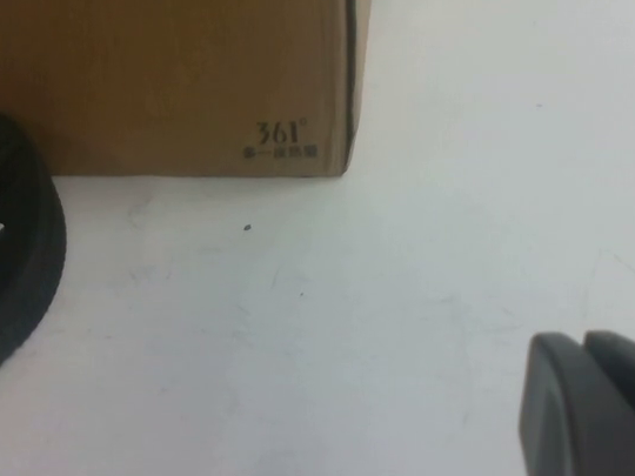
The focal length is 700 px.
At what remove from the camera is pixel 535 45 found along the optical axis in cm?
46.6

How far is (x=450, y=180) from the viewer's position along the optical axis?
362mm

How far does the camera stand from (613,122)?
39.5cm

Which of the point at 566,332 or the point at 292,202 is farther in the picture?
the point at 292,202

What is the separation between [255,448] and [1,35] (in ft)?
0.71

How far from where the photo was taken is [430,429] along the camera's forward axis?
25.4 cm

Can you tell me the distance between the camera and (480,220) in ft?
1.11

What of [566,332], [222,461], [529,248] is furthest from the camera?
[529,248]

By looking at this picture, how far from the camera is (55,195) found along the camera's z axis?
0.35 m

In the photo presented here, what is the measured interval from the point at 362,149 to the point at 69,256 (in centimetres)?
16.2

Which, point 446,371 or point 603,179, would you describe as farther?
point 603,179

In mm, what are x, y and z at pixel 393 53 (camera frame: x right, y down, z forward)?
(49, -120, 467)

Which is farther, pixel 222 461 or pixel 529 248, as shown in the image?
pixel 529 248

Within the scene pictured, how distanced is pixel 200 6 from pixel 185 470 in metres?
0.19

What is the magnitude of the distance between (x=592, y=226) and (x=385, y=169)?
0.10 meters

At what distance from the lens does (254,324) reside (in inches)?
11.58

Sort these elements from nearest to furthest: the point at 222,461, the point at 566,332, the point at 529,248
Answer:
the point at 222,461, the point at 566,332, the point at 529,248

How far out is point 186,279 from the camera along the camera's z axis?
317 millimetres

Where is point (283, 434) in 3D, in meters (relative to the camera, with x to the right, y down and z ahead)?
(-0.012, 0.071, 0.254)

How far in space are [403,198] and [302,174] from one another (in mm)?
53

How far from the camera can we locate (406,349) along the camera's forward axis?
0.28m

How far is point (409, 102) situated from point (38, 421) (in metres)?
0.27

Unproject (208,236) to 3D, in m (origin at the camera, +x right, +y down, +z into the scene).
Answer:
(-0.052, -0.001, 0.338)
